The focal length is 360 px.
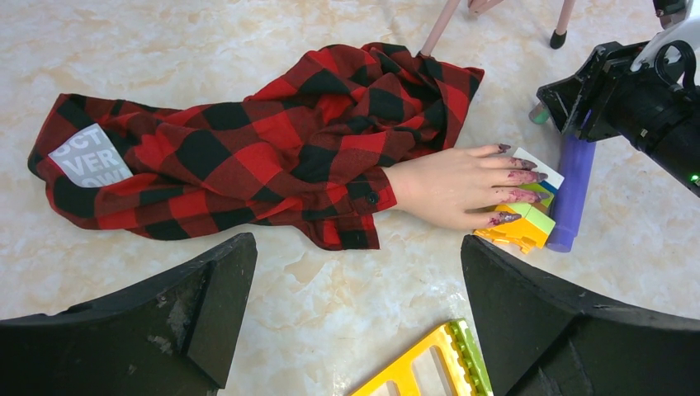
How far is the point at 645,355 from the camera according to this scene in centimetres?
5.3

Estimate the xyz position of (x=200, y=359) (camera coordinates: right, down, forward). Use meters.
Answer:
(-0.044, 0.045, 0.099)

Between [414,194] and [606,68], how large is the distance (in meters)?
0.205

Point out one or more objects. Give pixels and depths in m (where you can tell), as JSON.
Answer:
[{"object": "red-and-black plaid sleeve", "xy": [248, 149], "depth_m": 0.324}, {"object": "purple mesh-wrapped cylinder", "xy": [569, 189]}]

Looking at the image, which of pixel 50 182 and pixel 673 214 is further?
pixel 673 214

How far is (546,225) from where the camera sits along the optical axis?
1.283 feet

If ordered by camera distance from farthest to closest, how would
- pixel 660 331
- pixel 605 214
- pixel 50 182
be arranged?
pixel 605 214 > pixel 50 182 > pixel 660 331

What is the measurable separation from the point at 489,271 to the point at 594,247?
392 millimetres

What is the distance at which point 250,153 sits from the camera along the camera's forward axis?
0.322 meters

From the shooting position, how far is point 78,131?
338mm

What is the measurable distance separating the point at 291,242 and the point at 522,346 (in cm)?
31.5

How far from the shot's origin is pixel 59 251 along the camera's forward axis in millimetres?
358

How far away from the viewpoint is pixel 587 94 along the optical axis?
34.5 cm

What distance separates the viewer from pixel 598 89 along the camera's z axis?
0.338m

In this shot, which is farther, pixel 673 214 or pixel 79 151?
pixel 673 214

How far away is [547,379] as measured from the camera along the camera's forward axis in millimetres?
81

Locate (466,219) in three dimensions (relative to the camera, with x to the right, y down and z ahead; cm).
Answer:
(11.4, 2.1, 36.5)

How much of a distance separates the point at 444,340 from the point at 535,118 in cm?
31.5
